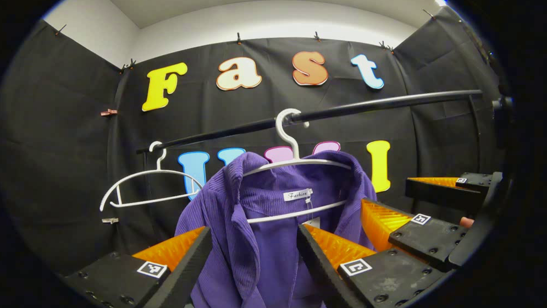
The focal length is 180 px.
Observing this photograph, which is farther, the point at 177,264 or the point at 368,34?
the point at 368,34

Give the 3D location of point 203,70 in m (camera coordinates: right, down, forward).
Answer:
(-0.377, -0.529, 0.816)

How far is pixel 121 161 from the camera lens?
744 millimetres

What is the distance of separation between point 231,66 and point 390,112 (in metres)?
0.924

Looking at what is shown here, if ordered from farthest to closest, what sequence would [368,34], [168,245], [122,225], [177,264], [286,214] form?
[368,34]
[122,225]
[286,214]
[168,245]
[177,264]

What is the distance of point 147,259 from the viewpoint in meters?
0.070

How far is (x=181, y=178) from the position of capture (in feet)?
2.485

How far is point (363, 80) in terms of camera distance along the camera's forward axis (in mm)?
810

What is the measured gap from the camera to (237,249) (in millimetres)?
202

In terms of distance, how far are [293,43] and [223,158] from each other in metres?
0.824

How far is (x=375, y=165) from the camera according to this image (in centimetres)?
76.8

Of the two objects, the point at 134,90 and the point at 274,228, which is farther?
the point at 134,90

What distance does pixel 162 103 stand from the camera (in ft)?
2.592

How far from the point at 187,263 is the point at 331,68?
1012mm

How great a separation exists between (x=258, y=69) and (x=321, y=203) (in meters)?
0.812

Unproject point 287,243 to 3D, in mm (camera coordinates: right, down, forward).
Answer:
(29, 177, 271)

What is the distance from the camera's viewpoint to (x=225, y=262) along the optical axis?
217 millimetres
